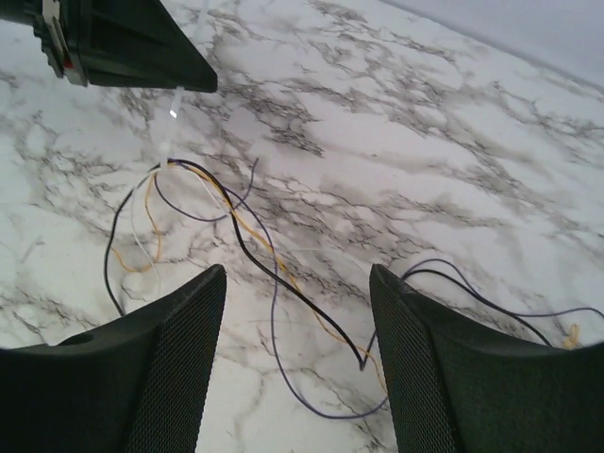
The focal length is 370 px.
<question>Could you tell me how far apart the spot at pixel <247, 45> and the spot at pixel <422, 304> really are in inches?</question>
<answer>Roughly 19.7 inches.</answer>
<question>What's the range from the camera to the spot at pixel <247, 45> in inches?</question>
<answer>Roughly 19.9 inches.</answer>
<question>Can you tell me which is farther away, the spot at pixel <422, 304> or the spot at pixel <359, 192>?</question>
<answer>The spot at pixel <359, 192>.</answer>
